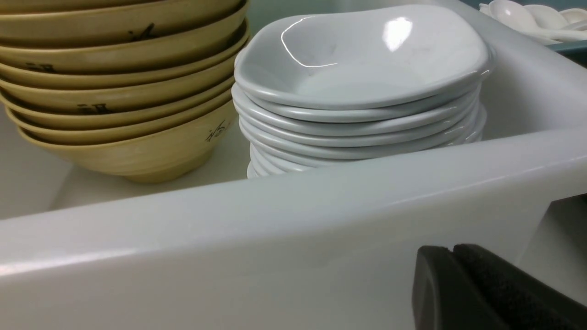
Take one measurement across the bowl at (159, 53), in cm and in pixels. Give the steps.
Physical span ~ 15.0 cm
Opposite edges: (22, 68), (237, 28)
Apparent span = sqrt((237 - 22)**2 + (68 - 28)**2) = 219 px
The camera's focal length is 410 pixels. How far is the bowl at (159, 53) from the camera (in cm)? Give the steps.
Depth = focal length * physical span / apparent span = 410 * 15.0 / 219 = 28.1 cm
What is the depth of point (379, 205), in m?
0.135
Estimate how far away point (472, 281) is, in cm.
9.7
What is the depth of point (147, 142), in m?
0.307
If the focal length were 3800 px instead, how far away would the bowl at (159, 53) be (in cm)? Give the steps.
Depth = focal length * physical span / apparent span = 3800 * 15.0 / 219 = 260.3 cm
